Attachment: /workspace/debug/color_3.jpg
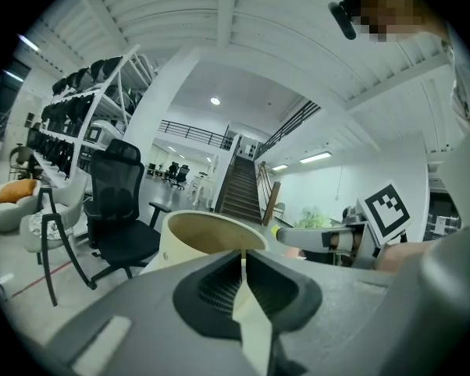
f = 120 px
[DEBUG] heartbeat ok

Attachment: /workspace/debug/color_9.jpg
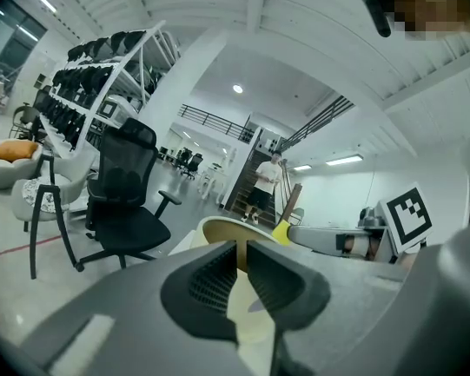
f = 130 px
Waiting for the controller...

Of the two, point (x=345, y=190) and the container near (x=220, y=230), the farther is point (x=345, y=190).
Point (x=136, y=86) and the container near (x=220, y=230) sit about 1.42 m from each other.
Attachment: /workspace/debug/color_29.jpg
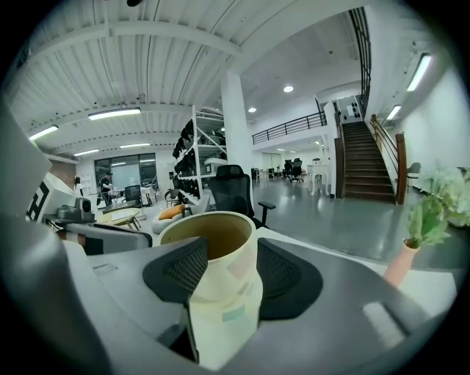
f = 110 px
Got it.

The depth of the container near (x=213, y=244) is 0.28 m.
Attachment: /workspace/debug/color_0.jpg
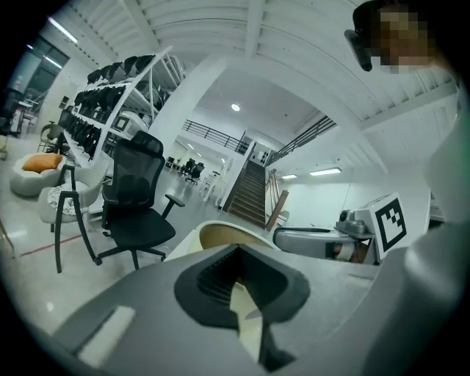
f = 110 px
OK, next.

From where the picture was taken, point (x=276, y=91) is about 3.70 m away.
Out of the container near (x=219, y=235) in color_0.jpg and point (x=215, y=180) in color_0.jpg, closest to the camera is the container near (x=219, y=235) in color_0.jpg.
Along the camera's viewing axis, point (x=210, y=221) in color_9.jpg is 0.23 m out.
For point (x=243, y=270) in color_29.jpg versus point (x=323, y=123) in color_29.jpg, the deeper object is point (x=323, y=123) in color_29.jpg.
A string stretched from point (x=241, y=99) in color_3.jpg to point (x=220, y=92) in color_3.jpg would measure 1.07 m.
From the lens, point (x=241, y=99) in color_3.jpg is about 5.01 m away.
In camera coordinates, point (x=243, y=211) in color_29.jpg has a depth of 1.31 m.
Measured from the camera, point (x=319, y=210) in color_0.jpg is 2.73 m away.
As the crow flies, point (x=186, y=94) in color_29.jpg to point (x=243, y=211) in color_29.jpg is 2.68 m.
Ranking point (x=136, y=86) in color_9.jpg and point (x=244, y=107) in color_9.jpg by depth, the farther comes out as point (x=244, y=107) in color_9.jpg.
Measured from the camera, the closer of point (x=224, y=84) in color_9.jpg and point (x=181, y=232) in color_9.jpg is point (x=181, y=232) in color_9.jpg.
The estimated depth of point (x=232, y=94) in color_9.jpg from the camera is 5.74 m.
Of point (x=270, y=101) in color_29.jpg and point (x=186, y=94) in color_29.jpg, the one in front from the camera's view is point (x=186, y=94) in color_29.jpg.
